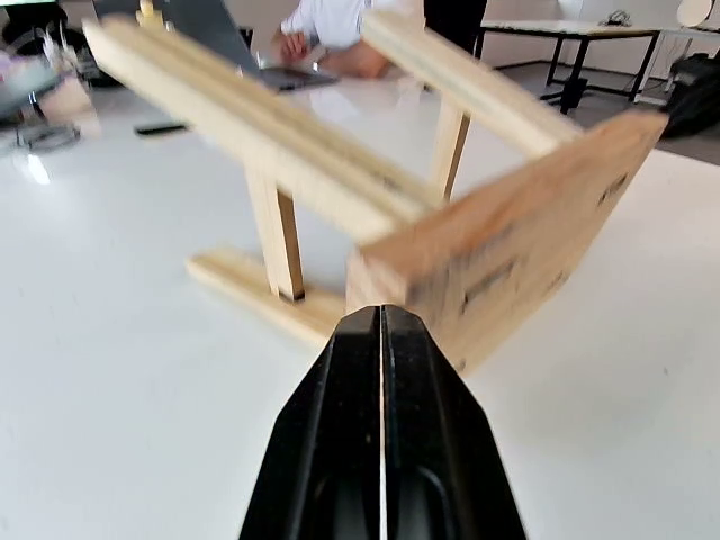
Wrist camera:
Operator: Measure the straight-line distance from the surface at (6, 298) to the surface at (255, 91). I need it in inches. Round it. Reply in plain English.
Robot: From the surface at (6, 298) to the surface at (255, 91) it is 11 in.
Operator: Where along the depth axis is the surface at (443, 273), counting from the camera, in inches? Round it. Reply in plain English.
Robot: Seen from the camera, the surface at (443, 273) lies at a depth of 5 in.
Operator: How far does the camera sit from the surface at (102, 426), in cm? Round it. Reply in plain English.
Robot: The camera is separated from the surface at (102, 426) by 20 cm.
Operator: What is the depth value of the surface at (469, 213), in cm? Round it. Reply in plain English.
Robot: The camera is separated from the surface at (469, 213) by 13 cm.
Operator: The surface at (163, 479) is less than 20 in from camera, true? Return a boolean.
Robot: true
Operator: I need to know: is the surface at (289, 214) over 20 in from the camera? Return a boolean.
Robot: false
